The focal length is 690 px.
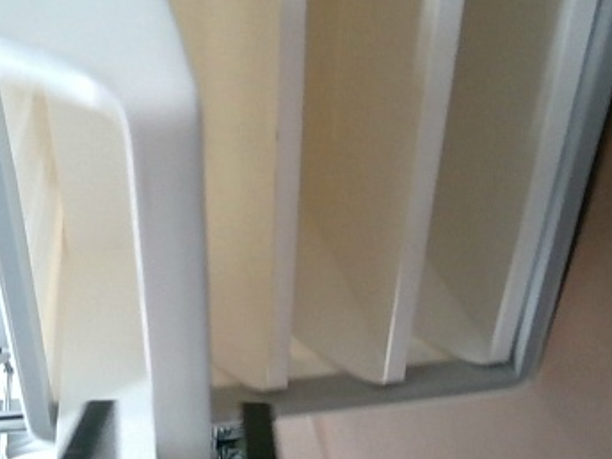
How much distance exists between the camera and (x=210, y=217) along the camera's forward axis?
0.368m

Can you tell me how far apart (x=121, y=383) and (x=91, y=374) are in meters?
0.017

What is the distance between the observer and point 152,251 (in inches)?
5.21

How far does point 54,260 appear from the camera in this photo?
0.369 m

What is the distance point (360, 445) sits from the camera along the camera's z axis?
0.765 meters

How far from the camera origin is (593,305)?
0.368m

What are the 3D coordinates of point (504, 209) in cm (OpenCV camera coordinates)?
(10.3, -1.1, 37.9)

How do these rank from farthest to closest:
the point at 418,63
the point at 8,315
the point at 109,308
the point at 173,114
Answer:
1. the point at 109,308
2. the point at 418,63
3. the point at 8,315
4. the point at 173,114

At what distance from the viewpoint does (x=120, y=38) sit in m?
0.142

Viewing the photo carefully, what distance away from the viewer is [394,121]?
34.3cm

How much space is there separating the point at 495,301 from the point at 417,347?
2.06 inches

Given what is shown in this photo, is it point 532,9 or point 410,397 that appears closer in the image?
point 532,9

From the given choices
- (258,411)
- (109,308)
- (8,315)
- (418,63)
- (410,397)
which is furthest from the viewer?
(410,397)

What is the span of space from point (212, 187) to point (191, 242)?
0.228 metres

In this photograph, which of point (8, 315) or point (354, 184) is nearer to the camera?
point (8, 315)

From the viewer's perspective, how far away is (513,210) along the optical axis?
377 millimetres

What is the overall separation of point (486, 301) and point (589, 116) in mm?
123

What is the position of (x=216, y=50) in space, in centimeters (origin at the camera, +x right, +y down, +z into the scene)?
(-4.3, -8.4, 32.1)

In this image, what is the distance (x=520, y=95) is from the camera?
0.348 meters

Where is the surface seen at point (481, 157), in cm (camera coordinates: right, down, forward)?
(8.8, -3.7, 36.4)

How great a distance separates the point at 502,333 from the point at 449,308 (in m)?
0.032

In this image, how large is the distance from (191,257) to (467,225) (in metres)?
0.277

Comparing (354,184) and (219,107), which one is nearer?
(219,107)
